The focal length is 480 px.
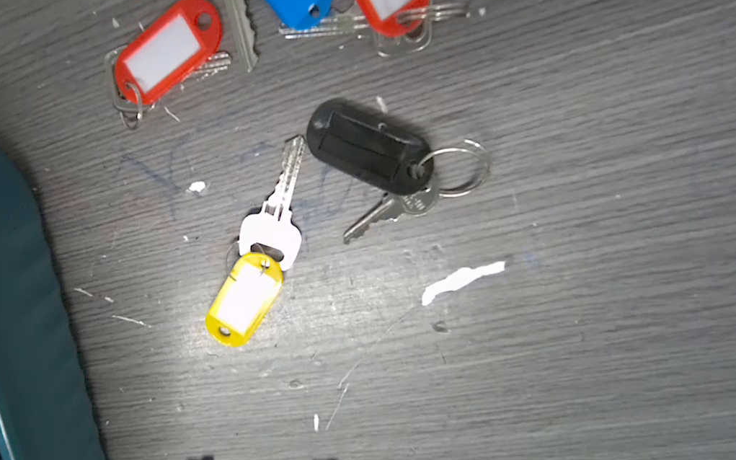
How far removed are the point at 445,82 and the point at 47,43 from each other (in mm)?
162

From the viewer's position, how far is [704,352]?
0.206 meters

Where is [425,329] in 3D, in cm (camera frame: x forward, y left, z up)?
(21.1, -2.1, -3.8)

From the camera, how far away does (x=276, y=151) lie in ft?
0.625

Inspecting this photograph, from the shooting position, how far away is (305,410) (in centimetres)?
22.9

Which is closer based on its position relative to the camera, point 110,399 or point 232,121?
point 232,121

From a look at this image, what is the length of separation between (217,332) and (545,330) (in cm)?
13.7

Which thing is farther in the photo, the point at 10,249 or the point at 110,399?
the point at 110,399

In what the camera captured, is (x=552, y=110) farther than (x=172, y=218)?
No

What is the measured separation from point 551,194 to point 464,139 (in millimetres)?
36

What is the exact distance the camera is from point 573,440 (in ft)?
0.731

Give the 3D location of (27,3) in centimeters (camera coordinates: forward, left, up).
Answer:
(17.4, 14.1, 8.8)

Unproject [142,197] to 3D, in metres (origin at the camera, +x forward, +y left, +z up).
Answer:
(0.199, 0.100, 0.013)

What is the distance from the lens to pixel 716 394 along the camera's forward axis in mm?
211

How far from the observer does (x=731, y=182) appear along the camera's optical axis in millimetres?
185

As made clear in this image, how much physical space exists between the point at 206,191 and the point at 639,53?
0.528ft

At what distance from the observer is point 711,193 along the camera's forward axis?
0.187m

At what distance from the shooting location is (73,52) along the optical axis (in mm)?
180

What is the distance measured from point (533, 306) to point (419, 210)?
0.186ft

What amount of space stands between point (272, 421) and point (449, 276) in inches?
4.25

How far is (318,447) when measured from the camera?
0.235 m
